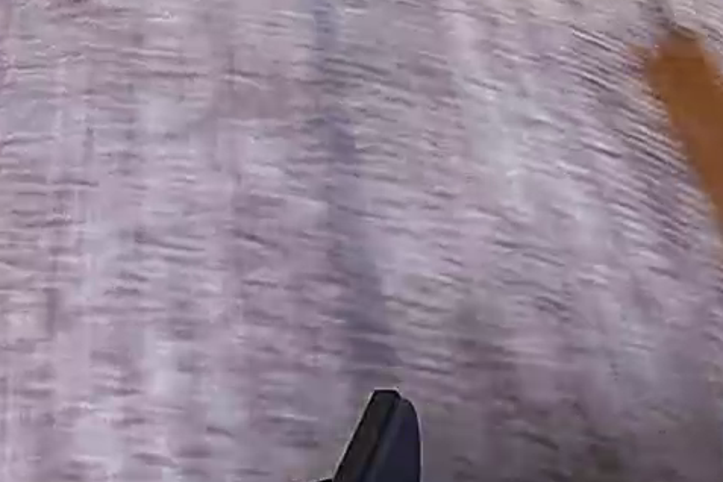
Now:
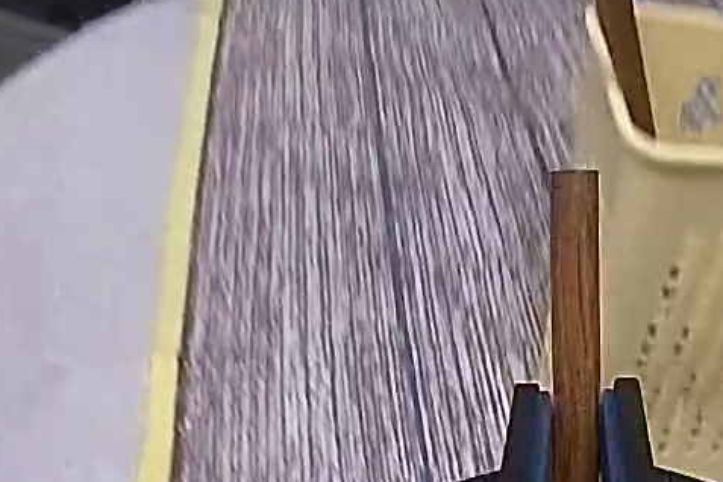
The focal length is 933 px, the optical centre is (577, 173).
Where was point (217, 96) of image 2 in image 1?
out of view
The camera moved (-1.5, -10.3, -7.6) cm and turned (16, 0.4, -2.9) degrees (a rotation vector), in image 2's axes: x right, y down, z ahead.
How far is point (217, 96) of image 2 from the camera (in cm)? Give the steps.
Same point in image 1: out of view, so can't triangulate
Depth ~ 44.8 cm
